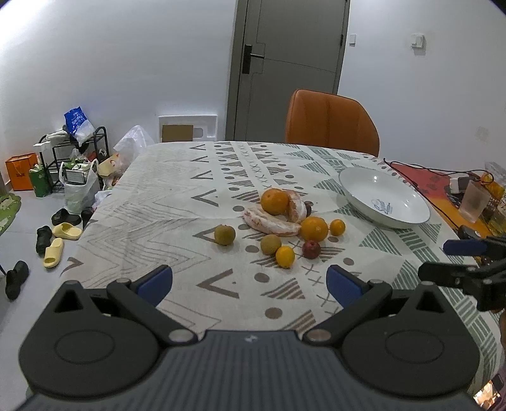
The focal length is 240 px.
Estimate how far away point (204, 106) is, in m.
1.62
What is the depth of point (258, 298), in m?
0.23
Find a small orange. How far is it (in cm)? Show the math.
Position in the image: (313, 227)
Edge pixels: (300, 227), (328, 230)
Size in the image = sqrt((328 - 300)**2 + (230 - 227)**2) = 28 px
Real size ~ 3.9 cm
Distance = focal length * real size / size in the image = 240 * 3.9 / 28 = 33.4 cm
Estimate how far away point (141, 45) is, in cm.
124.8
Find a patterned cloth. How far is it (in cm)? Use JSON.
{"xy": [162, 213], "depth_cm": 33.3}
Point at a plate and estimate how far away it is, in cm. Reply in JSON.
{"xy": [382, 197], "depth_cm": 44.5}
